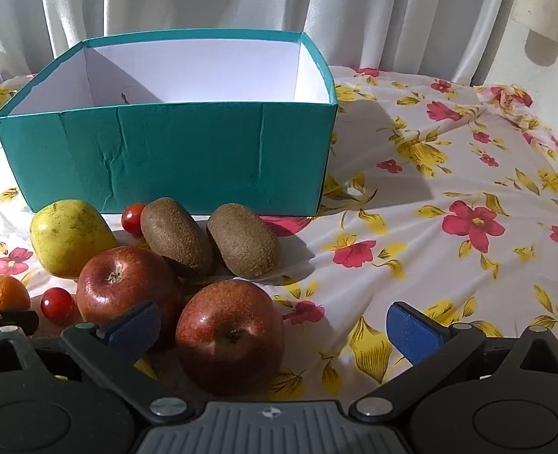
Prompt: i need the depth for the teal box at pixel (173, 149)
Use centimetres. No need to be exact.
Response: Around 25 cm

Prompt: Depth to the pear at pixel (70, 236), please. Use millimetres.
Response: Around 211 mm

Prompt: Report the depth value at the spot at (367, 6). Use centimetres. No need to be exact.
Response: Around 50 cm

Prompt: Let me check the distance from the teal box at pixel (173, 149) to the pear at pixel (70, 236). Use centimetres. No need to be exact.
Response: Around 10 cm

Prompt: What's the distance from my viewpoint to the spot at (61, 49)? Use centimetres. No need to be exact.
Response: Around 46 cm

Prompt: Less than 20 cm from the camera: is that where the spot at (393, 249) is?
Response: No

